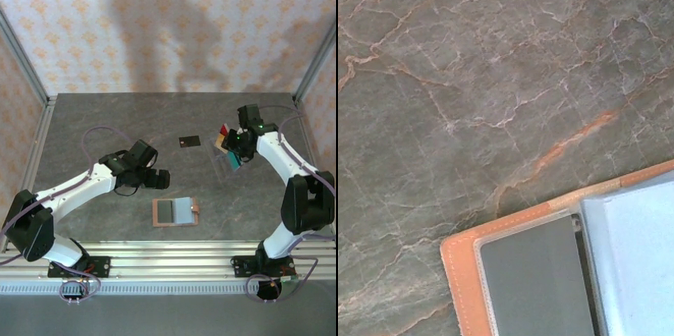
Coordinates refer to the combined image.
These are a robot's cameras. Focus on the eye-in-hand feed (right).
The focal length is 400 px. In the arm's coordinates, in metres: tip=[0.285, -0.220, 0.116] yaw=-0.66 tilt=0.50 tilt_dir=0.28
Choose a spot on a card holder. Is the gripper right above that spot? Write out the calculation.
Card holder: pixel (459, 286)
Where the gripper would land: (434, 186)
Gap right in the picture ≈ 0.009 m
Gap up in the picture ≈ -0.047 m
Picture right, in the arm's axes = (cos(yaw), sin(yaw)) = (cos(-0.66), sin(-0.66)) = (0.790, -0.613)
Picture up, in the arm's axes = (-sin(yaw), cos(yaw)) = (0.613, 0.790)
Move = gap right × picture right + gap up × picture up = 0.009 × (0.790, -0.613) + (-0.047) × (0.613, 0.790) = (-0.022, -0.043) m
Goal = tip + move = (0.285, -0.220) + (-0.022, -0.043) = (0.263, -0.263) m
Length of the move = √((-0.022)² + (-0.043)²) = 0.048 m
Lined up (within 0.02 m)? 0.048 ≥ 0.02, so no
